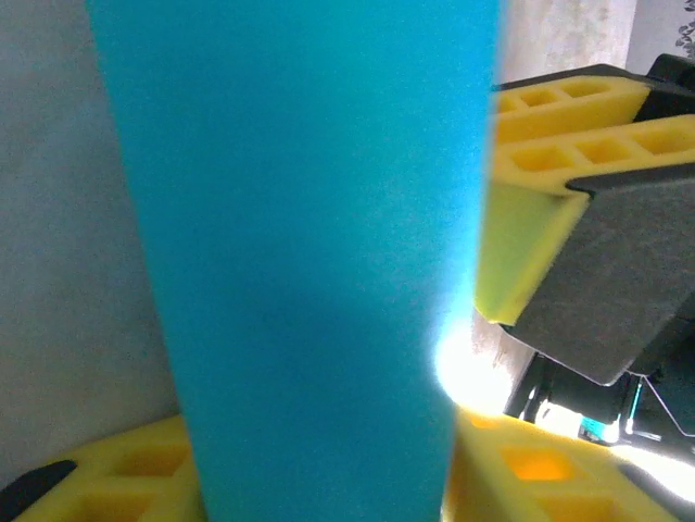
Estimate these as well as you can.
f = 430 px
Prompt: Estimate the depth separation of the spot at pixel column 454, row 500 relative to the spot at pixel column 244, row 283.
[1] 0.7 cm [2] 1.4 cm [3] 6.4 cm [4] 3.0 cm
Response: [4]

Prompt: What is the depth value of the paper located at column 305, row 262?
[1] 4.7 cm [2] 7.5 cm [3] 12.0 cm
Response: [1]

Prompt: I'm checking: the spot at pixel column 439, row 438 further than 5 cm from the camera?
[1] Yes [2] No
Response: [1]

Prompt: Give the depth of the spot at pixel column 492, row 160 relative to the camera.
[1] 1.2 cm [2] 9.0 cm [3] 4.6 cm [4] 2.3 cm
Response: [2]

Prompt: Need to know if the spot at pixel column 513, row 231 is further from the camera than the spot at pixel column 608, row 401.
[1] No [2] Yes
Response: [1]

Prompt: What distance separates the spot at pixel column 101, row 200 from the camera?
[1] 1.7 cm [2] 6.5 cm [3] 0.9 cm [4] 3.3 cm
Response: [2]

